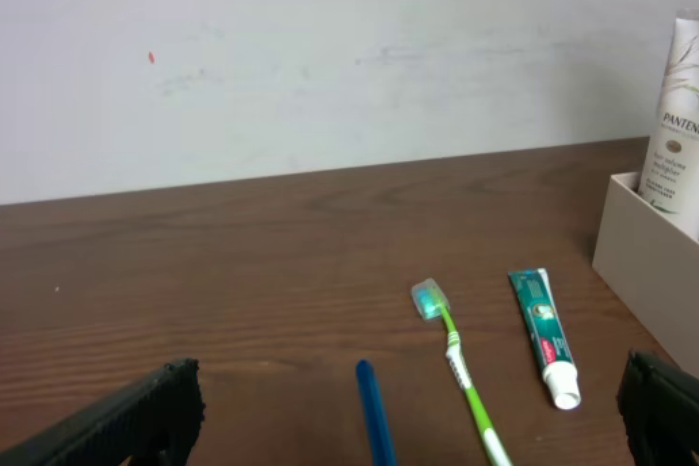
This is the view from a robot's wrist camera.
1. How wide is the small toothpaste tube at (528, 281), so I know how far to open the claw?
0.9 in.
